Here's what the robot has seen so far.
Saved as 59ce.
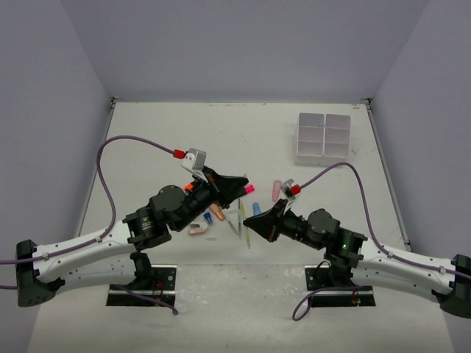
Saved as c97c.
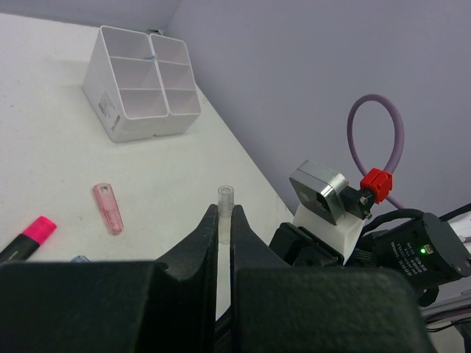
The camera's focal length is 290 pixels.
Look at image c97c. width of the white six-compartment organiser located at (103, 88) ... 8.7in
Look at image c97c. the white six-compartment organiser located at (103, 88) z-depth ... 19.6in
